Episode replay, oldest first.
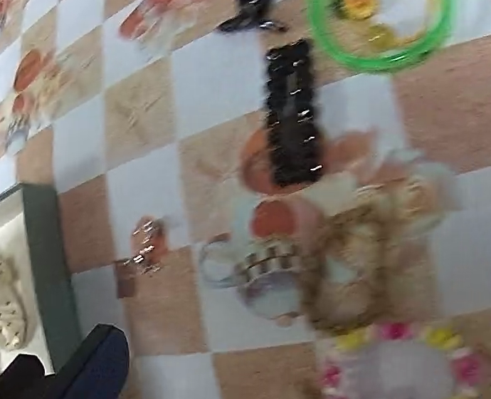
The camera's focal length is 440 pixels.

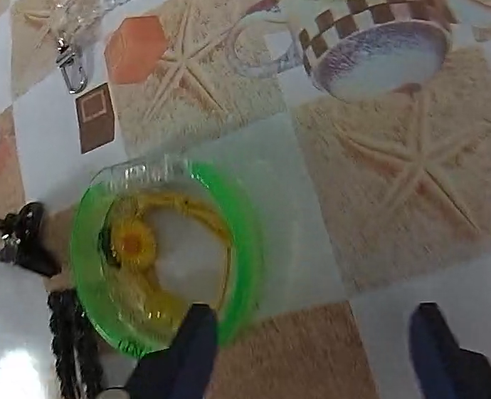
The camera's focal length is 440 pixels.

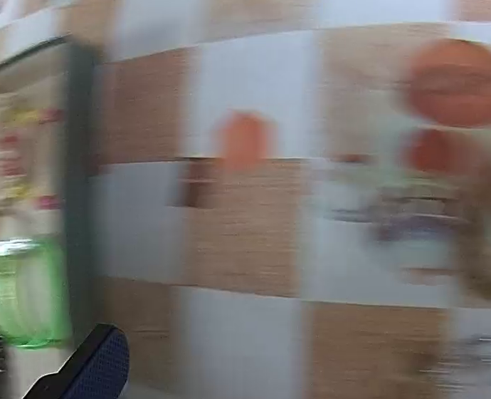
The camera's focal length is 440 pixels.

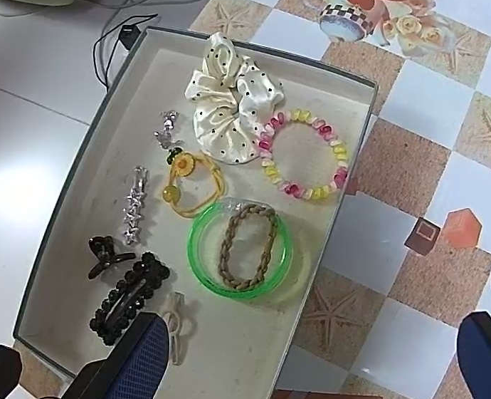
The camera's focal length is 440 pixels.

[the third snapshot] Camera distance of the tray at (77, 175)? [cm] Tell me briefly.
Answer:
Roughly 23.6 cm.
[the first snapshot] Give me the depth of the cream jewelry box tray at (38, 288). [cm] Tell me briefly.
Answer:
Approximately 28.9 cm.
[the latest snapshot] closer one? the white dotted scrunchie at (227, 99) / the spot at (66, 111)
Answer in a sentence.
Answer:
The white dotted scrunchie at (227, 99) sits closer.
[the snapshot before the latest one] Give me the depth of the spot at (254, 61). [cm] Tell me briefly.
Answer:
Around 21.5 cm.
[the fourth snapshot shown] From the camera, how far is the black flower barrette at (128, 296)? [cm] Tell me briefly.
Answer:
32.8 cm, roughly.
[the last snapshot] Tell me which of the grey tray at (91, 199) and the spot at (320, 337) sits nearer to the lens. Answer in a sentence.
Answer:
That's the spot at (320, 337).
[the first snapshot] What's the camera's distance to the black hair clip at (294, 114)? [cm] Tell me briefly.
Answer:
About 22.2 cm.
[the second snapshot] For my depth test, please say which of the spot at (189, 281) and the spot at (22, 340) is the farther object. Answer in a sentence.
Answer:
It would be the spot at (22, 340).
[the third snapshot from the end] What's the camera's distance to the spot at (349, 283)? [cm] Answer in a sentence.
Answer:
The camera is 13.3 cm from the spot at (349, 283).
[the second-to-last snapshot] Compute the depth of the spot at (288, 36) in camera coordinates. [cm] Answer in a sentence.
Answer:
The camera is 20.8 cm from the spot at (288, 36).
